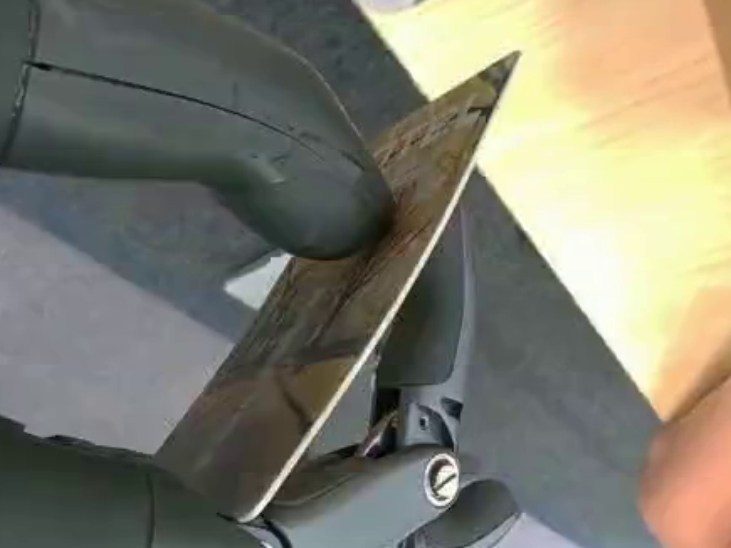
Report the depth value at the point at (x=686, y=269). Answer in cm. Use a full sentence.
The range from the camera to the point at (x=686, y=269) is 39 cm.
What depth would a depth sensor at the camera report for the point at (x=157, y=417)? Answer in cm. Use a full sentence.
The point at (x=157, y=417) is at a depth of 232 cm.
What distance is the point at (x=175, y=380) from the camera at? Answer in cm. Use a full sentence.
The estimated depth of the point at (x=175, y=380) from the camera is 213 cm.
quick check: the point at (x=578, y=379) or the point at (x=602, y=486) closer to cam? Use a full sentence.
Comparing the point at (x=578, y=379) and the point at (x=602, y=486), the smaller distance from the camera belongs to the point at (x=578, y=379).
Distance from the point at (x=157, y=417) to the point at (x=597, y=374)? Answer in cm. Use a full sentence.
The actual distance between the point at (x=597, y=374) and the point at (x=157, y=417) is close to 136 cm.
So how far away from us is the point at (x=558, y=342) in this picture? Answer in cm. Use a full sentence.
The depth at the point at (x=558, y=342) is 189 cm.
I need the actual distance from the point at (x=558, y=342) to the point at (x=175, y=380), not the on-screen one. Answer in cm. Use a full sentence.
The straight-line distance between the point at (x=558, y=342) and the point at (x=175, y=380) is 110 cm.
